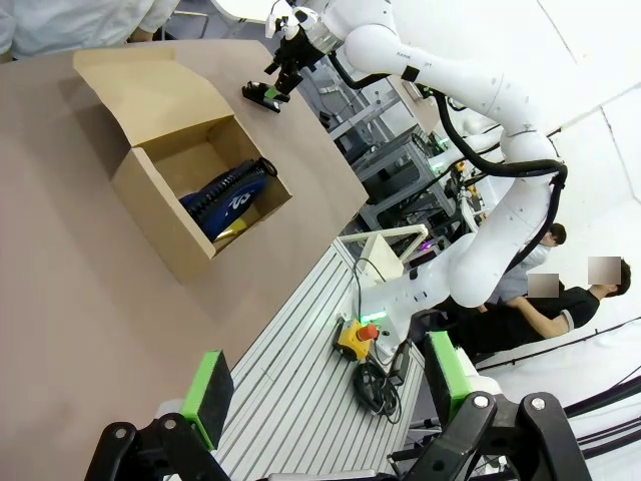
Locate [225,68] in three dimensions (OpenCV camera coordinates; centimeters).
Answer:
(-23.1, -42.4, 77.6)

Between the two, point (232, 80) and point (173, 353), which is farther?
point (232, 80)

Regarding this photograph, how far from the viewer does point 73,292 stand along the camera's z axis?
1.172 ft

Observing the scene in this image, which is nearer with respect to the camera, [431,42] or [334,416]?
[334,416]

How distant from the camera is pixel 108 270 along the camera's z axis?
0.406 m

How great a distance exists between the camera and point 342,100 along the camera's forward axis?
11.833ft

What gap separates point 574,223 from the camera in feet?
12.431

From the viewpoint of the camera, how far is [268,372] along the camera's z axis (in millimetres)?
701

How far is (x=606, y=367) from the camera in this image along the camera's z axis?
6.470 feet

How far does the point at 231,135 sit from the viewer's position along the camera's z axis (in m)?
0.612

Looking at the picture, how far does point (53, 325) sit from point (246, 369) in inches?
15.96

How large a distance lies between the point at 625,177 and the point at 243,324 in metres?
4.732

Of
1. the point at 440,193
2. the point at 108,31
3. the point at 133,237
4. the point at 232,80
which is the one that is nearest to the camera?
the point at 133,237

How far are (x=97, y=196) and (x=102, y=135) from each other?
110 millimetres

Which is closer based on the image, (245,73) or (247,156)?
(247,156)

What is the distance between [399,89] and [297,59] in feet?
5.378

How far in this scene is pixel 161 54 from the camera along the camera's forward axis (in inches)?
21.66

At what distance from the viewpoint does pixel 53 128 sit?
1.298ft

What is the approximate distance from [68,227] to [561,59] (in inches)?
171.85

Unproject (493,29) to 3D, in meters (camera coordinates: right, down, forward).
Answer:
(1.837, -2.323, 3.100)

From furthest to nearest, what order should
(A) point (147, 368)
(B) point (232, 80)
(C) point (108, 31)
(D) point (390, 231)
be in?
(D) point (390, 231), (B) point (232, 80), (C) point (108, 31), (A) point (147, 368)

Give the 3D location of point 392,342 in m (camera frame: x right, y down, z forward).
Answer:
(0.200, 0.277, 1.000)

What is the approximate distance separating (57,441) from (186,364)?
0.676 feet
